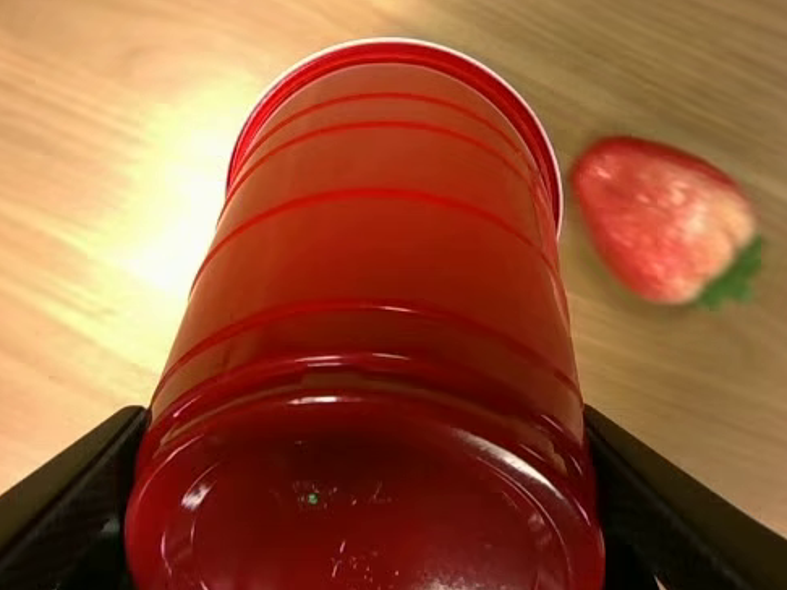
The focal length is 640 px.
Question: More than 0.08 m wide: is that true of the strawberry?
Answer: No

Question: Which one is closer to the lens, the red cup or the strawberry, in this image?
Answer: The red cup is closer to the camera.

Question: what is distance between the strawberry at pixel (663,219) and the red cup at pixel (379,362)
Answer: Around 0.210 m, point to point.

